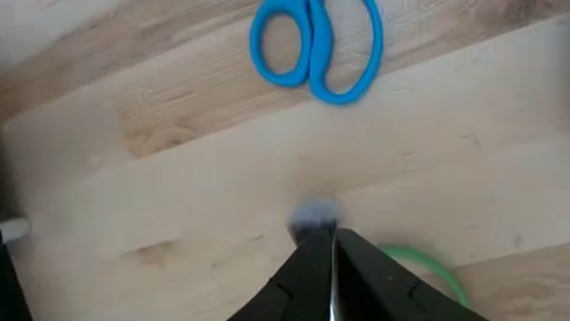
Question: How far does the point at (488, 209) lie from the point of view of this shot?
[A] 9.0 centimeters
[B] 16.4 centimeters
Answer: B

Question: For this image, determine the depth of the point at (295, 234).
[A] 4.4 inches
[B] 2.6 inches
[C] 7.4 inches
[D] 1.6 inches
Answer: C

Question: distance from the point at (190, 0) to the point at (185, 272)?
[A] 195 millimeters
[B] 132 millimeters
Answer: B

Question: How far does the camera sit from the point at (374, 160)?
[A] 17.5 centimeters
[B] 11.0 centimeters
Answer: A

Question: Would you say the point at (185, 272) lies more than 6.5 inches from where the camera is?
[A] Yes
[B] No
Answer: A

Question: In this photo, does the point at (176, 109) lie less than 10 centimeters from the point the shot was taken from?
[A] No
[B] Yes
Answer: A

